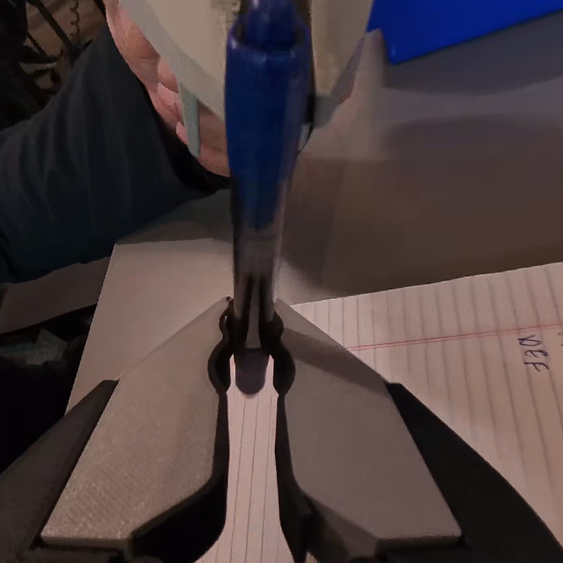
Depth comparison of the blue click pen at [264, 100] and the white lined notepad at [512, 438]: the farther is the white lined notepad.
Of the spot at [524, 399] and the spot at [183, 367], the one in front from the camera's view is the spot at [183, 367].
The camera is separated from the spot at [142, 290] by 10.2 inches.
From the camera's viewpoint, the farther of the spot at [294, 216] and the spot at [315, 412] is the spot at [294, 216].
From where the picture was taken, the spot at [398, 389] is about 3.7 inches away.
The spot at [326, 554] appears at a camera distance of 2.6 inches.
